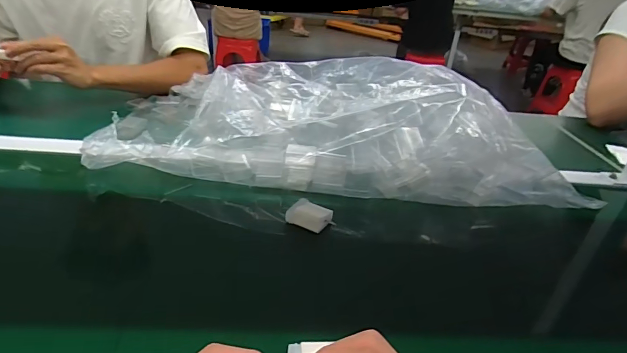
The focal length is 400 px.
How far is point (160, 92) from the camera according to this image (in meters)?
0.84

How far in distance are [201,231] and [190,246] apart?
0.152ft

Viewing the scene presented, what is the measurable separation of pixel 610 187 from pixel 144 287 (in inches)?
40.39

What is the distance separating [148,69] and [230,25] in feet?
6.14

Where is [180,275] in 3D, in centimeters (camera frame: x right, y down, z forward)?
(-34.4, 25.5, 104.2)

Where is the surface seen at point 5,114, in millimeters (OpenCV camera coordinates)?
(-640, -129, 839)

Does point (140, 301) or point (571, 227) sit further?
point (140, 301)

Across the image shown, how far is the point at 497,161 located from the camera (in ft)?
1.83

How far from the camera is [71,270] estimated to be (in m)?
1.00

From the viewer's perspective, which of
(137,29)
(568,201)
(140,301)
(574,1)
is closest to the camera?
(568,201)

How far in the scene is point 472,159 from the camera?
1.886 ft

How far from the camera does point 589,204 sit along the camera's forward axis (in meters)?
0.54

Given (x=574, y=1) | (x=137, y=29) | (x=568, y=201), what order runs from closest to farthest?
(x=568, y=201)
(x=137, y=29)
(x=574, y=1)

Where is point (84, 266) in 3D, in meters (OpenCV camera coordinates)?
(-0.556, 0.220, 0.980)

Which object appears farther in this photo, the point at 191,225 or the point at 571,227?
the point at 191,225

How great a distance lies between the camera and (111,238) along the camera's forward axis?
3.252 feet

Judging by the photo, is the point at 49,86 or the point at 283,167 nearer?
the point at 283,167

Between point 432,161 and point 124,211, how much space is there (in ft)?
2.55

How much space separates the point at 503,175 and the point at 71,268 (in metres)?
0.99

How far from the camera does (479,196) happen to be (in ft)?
1.86

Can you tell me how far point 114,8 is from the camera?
831 mm

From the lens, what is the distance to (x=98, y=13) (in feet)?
2.71

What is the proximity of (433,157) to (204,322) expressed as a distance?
76.1 cm
